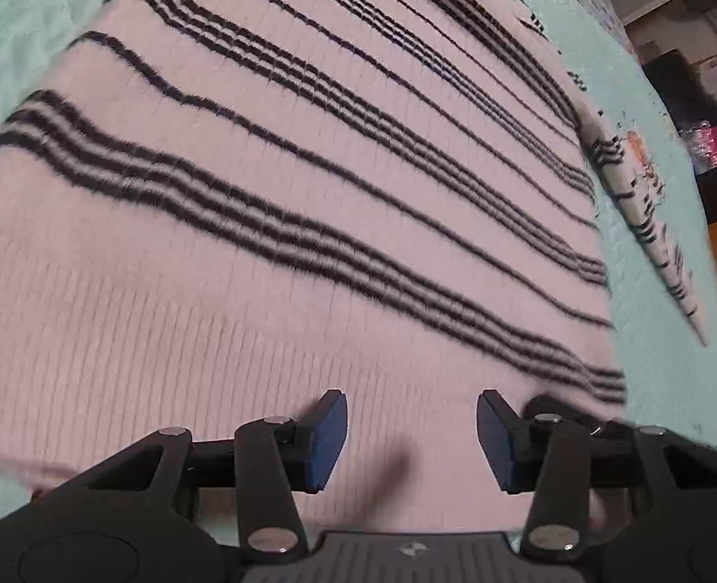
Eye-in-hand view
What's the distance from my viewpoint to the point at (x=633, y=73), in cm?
78.3cm
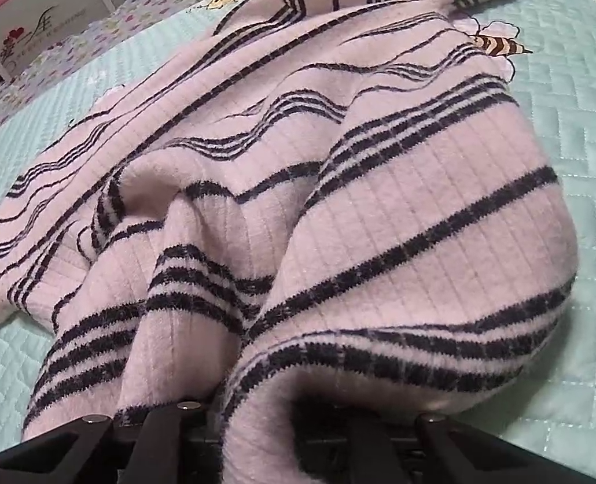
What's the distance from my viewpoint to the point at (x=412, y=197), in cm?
13.3cm
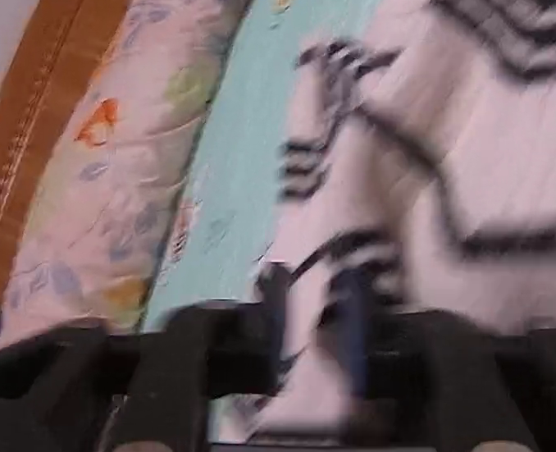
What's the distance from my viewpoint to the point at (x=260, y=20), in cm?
77.9cm
